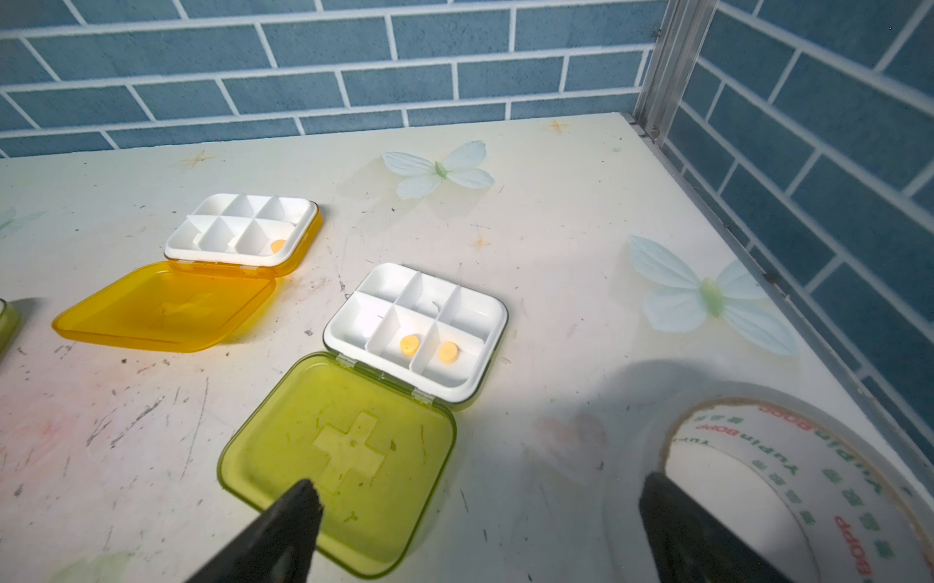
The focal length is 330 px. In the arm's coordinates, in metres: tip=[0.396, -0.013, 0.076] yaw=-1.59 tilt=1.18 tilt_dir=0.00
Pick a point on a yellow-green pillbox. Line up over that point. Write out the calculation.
Yellow-green pillbox: at (415, 329)
Spot straight below the gripper: (476, 529)
Gap right in the image ≈ -0.035 m
Gap up in the image ≈ 0.089 m
Image right, in the arm's axes = (cos(yaw), sin(yaw)) = (cos(-1.59), sin(-1.59)) = (-0.019, -1.000)
Image up, in the arm's axes = (-sin(yaw), cos(yaw)) = (1.000, -0.019)
Move = gap right × image right + gap up × image up = -0.035 × (-0.019, -1.000) + 0.089 × (1.000, -0.019) = (0.090, 0.033) m
Goal = tip + move = (0.396, -0.013) + (0.090, 0.033) = (0.486, 0.020) m
Distance to move = √(0.090² + 0.033²) = 0.096 m
Lined up to begin with (within 0.02 m)? 0.096 ≥ 0.02, so no
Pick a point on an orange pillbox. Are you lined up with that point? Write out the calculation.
Orange pillbox: at (243, 233)
Spot straight below the gripper: (476, 529)
Gap right in the image ≈ -0.166 m
Gap up in the image ≈ 0.161 m
Image right, in the arm's axes = (cos(yaw), sin(yaw)) = (cos(-1.59), sin(-1.59)) = (-0.019, -1.000)
Image up, in the arm's axes = (-sin(yaw), cos(yaw)) = (1.000, -0.019)
Move = gap right × image right + gap up × image up = -0.166 × (-0.019, -1.000) + 0.161 × (1.000, -0.019) = (0.164, 0.163) m
Goal = tip + move = (0.396, -0.013) + (0.164, 0.163) = (0.560, 0.150) m
Distance to move = √(0.164² + 0.163²) = 0.231 m
Lined up (within 0.02 m)? 0.231 ≥ 0.02, so no
